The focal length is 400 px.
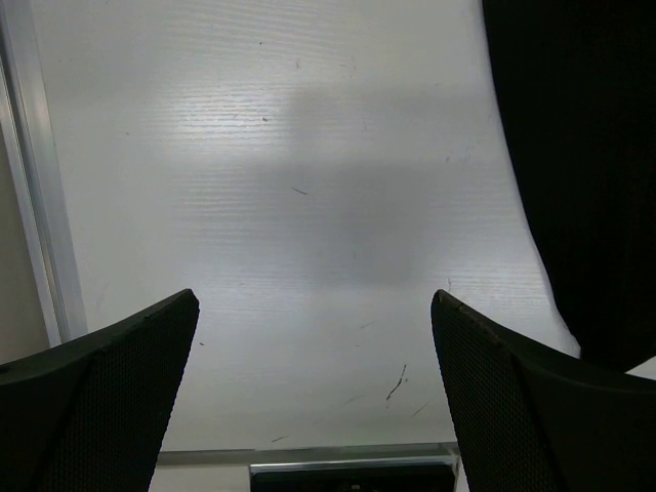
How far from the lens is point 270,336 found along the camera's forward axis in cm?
34.1

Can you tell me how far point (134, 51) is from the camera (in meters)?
0.270

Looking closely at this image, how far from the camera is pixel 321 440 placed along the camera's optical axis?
0.378 meters

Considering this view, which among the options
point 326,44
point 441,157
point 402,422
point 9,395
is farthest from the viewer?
point 402,422

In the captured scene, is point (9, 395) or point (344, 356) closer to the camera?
point (9, 395)

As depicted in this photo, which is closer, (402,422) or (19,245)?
(19,245)

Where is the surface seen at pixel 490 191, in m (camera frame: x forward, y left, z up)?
(0.316, -0.128, 0.046)

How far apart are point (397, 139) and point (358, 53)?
6.6 centimetres

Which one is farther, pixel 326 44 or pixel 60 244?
pixel 60 244

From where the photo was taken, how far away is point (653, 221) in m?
0.328

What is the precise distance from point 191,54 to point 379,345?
0.269m

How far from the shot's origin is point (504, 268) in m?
0.337

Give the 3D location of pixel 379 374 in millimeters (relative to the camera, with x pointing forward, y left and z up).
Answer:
(360, -46, -112)

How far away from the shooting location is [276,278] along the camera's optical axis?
326 mm

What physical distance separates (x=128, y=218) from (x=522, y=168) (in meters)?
0.304

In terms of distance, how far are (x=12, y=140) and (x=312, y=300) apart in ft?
0.822

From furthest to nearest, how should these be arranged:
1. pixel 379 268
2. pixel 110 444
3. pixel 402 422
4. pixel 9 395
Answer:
pixel 402 422 → pixel 379 268 → pixel 110 444 → pixel 9 395

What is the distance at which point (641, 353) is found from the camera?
36.7 cm

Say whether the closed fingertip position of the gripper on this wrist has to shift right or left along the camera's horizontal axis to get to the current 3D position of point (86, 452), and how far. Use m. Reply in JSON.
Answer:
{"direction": "left", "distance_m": 0.043}

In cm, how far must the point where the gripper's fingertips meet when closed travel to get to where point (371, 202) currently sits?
17.6

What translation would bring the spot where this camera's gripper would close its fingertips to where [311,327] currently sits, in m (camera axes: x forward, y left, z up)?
(0.192, 0.008, -0.049)

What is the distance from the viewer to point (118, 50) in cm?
26.9

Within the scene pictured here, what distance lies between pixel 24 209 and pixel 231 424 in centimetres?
24.7

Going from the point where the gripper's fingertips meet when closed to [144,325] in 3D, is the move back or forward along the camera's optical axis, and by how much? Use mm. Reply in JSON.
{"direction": "back", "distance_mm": 43}

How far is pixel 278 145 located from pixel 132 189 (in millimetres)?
113

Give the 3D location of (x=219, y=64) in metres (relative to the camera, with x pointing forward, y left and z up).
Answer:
(0.276, 0.075, 0.128)

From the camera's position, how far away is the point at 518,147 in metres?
0.304
